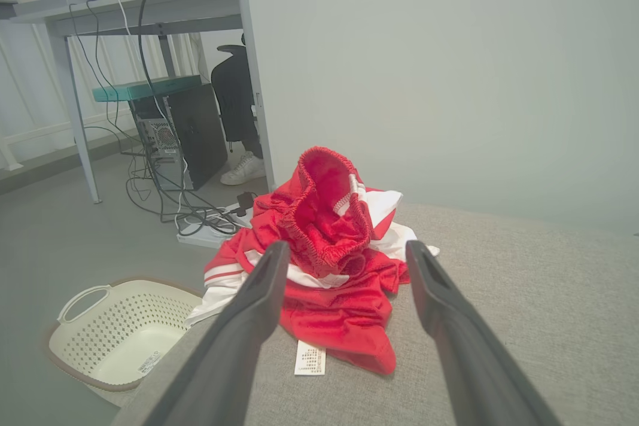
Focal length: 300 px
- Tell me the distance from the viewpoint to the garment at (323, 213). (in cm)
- approximately 31cm
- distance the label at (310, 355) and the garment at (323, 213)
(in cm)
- approximately 14cm
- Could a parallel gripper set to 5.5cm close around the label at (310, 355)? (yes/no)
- yes
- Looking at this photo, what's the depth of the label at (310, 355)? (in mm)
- approximately 249mm
